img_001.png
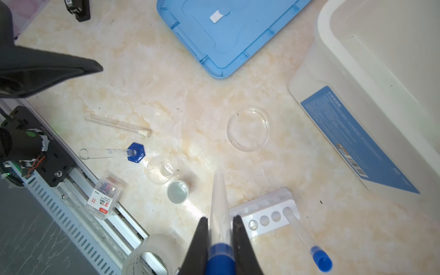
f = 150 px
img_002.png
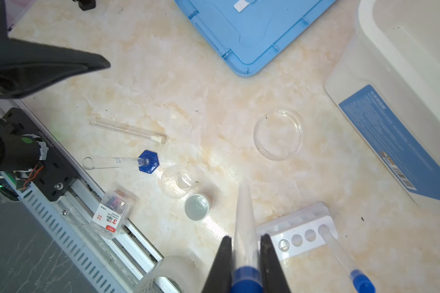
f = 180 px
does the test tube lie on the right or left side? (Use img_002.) left
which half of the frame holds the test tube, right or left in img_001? left
